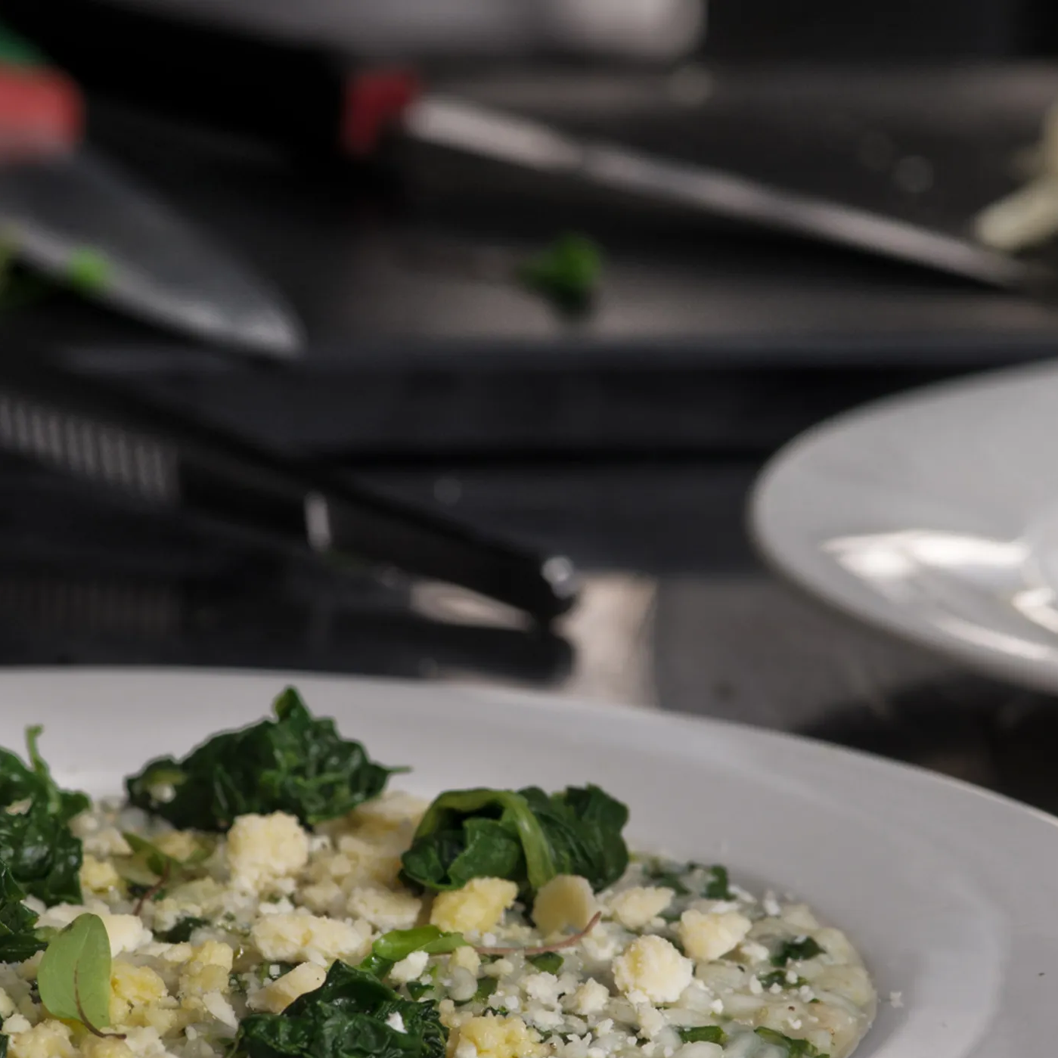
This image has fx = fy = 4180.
**Question:** How long would the cooked spinach leaf at x=262, y=772 be if I held it up to a ruler? Give it in cm.
**Answer:** 4.3 cm.

**Question:** Can you tell me whether the knife blade at x=696, y=189 or the cooked spinach leaf at x=262, y=772 is closer to the camera?
**Answer:** The cooked spinach leaf.

